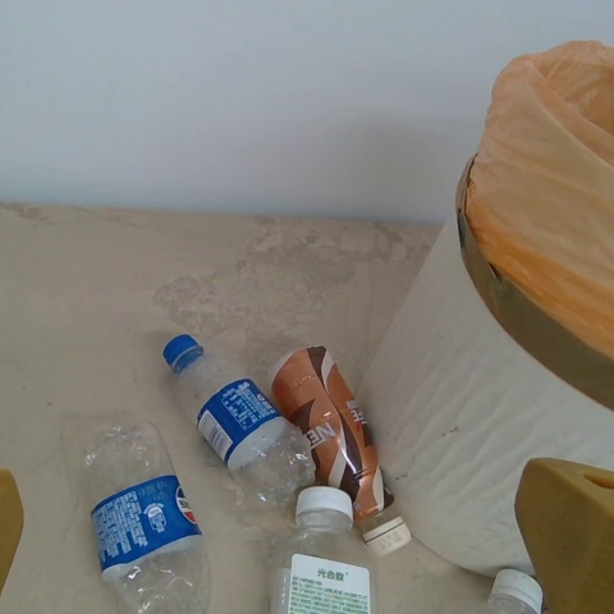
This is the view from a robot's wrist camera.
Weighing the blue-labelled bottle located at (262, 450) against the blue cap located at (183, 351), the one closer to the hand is the blue-labelled bottle.
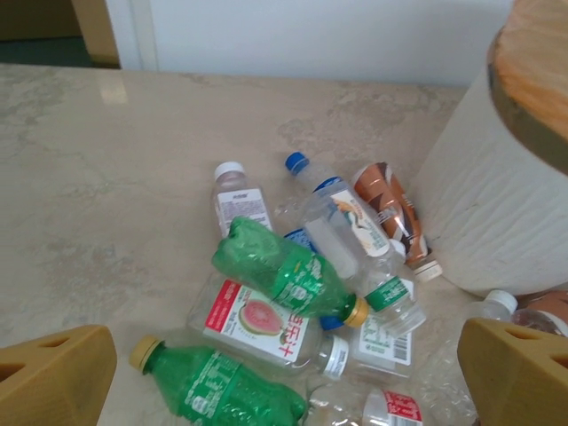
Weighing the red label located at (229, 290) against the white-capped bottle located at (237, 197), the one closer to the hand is the red label.
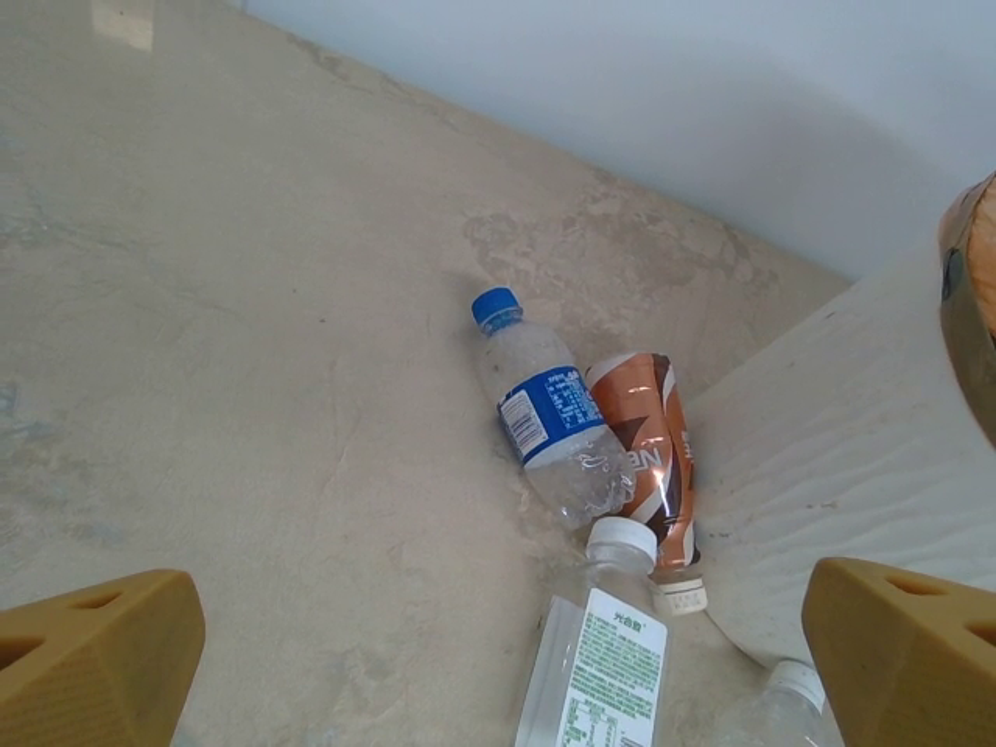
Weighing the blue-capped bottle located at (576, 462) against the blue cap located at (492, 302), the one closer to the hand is the blue-capped bottle.
